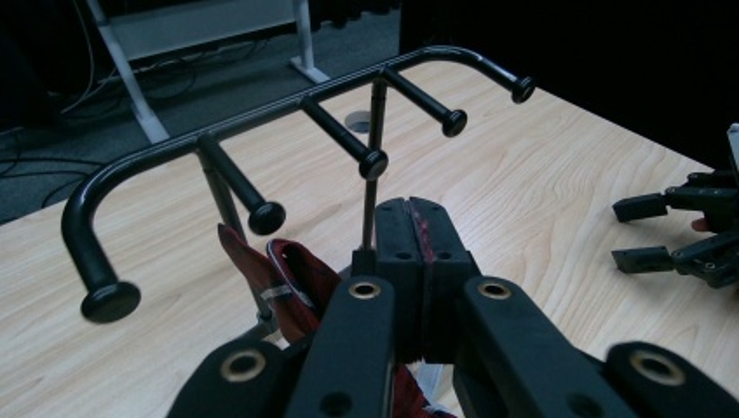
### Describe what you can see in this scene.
A black metal rack with several pegs stands on a light wooden table, with some dark red fabric near its base. A black robot gripper reaches in from the bottom of the view, and part of another black gripper is visible at the right. Behind the table are a dark floor with cables and some pale metal legs.

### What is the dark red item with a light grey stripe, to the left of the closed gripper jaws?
A piece of fabric

### Is the spot at (115, 244) nearer the camera than the black rack at (288, 107), or is it the reverse?
the black rack at (288, 107)

